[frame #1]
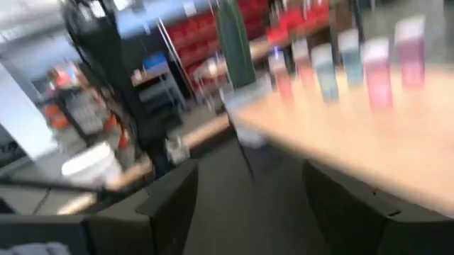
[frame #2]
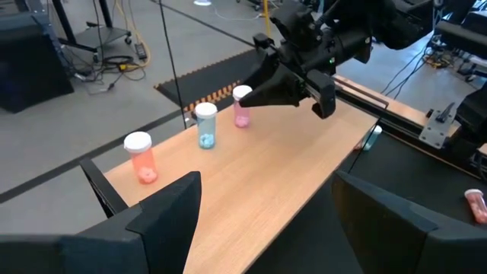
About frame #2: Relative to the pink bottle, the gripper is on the right.
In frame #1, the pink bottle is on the right.
